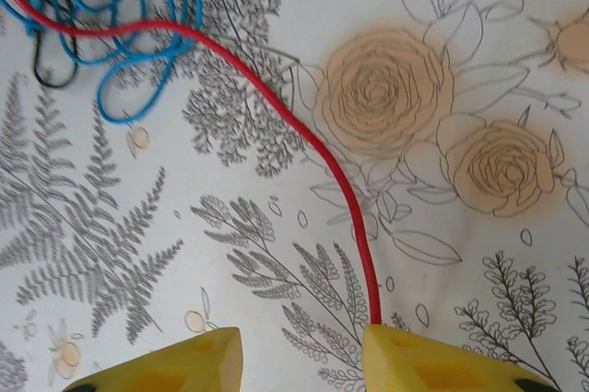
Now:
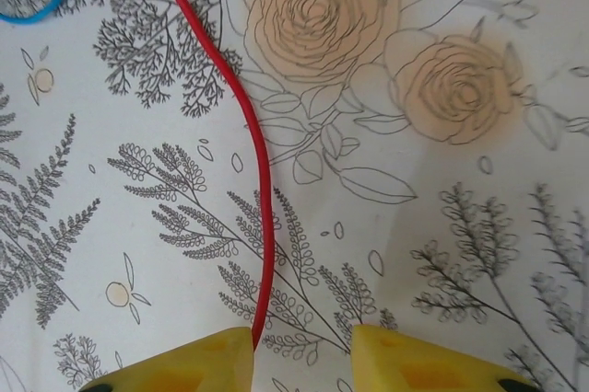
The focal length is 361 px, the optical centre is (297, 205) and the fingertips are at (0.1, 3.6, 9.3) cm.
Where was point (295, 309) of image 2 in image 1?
[348, 349]
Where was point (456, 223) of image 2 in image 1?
[497, 286]
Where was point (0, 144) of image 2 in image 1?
[104, 188]
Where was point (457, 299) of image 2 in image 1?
[495, 353]
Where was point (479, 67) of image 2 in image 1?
[525, 150]
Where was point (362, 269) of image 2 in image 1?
[409, 319]
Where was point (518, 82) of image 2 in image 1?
[560, 166]
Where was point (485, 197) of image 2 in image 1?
[525, 265]
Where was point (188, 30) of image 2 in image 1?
[264, 103]
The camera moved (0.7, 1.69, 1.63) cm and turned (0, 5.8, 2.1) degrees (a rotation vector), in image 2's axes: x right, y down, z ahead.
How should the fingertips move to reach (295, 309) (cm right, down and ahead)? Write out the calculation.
Match in image 1: (348, 349)
Lens distortion: small
Corrected for the turn = (348, 349) rotated by (0, -5.8, -2.1) degrees = (316, 346)
Parallax in y = 346 - 309 = 37 px
Pixels from centre = 346 - 205 = 141 px
Depth = (focal length * move down - pixels from centre * move ahead) / parallax = (361 * 1.69 - 141 * 1.63) / 37 = (610.09 - 229.83) / 37 = 380.26 / 37 = 10.3 cm
Right of the camera = (x - centre x) * depth / focal length = (295 - 297) * 10.3 / 361 = -0.1 cm
Down from the camera = (y - centre y) * depth / focal length = (309 - 205) * 10.3 / 361 = 3.0 cm
From the fingertips = (right, down, depth) - fingertips = (-0.1, 3.0, 10.3) - (0.1, 3.6, 9.3) = (-0.2, -0.6, 1.0) cm
Between the fingers? maybe
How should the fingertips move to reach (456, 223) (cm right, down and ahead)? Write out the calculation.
Match in image 1: (497, 286)
Lens distortion: small
Corrected for the turn = (497, 286) rotated by (0, -5.8, -2.1) degrees = (454, 276)
Parallax in y = 276 - 223 = 53 px
Pixels from centre = 276 - 205 = 71 px
Depth = (focal length * move down - pixels from centre * move ahead) / parallax = (361 * 1.69 - 71 * 1.63) / 53 = (610.09 - 115.73) / 53 = 494.36 / 53 = 9.3 cm
Right of the camera = (x - centre x) * depth / focal length = (456 - 297) * 9.3 / 361 = 4.1 cm
Down from the camera = (y - centre y) * depth / focal length = (223 - 205) * 9.3 / 361 = 0.5 cm
From the fingertips = (right, down, depth) - fingertips = (4.1, 0.5, 9.3) - (0.1, 3.6, 9.3) = (4.0, -3.1, 0.0) cm
Between the fingers? no
